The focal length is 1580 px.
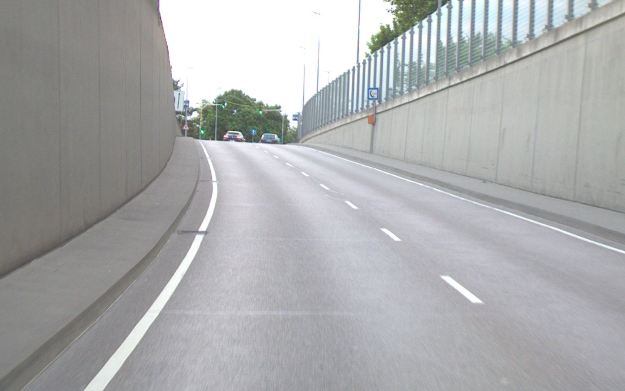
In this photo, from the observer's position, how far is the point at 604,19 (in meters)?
34.2

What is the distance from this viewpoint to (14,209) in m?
15.2

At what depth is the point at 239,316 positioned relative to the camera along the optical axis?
14536 millimetres

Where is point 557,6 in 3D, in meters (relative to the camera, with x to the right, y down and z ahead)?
(6.31, -4.83, 40.56)

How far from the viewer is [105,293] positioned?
48.3 ft

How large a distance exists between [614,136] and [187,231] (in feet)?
35.7

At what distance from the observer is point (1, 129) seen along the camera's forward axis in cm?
1442

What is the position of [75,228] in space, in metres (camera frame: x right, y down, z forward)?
(-2.92, 0.40, 19.52)

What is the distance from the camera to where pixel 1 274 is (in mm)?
14440

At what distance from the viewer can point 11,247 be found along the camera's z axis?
15.0 metres

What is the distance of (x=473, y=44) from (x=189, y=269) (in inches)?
1459

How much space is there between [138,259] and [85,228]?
6.98 feet

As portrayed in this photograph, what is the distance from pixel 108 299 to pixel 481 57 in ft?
129

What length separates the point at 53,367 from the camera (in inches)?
426

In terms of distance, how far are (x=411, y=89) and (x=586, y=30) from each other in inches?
1312

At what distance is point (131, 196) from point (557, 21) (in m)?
16.8

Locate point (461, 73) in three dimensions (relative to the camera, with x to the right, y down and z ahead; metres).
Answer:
(5.42, -4.39, 57.16)

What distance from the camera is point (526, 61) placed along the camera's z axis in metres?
43.2
